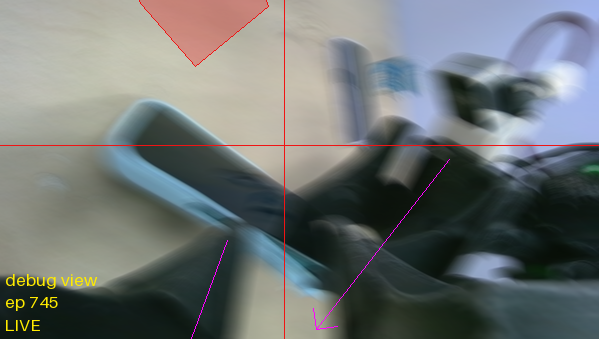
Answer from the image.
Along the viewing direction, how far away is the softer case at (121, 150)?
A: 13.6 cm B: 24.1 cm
A

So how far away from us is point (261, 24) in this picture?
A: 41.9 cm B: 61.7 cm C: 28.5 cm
C

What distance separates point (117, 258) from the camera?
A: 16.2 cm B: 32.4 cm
A

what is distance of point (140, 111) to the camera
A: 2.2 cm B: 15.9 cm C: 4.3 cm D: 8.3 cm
B

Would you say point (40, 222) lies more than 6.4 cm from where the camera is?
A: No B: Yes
B

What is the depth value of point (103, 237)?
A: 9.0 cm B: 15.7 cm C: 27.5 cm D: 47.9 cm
B

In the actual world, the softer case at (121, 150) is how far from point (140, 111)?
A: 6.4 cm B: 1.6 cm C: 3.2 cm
C

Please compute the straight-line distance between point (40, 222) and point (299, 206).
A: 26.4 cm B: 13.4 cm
B

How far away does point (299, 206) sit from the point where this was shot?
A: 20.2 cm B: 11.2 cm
A

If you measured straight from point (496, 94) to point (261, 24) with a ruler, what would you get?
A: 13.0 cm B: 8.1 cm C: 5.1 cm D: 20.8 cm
D

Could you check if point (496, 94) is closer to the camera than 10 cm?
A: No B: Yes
A

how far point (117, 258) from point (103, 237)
1.4 cm

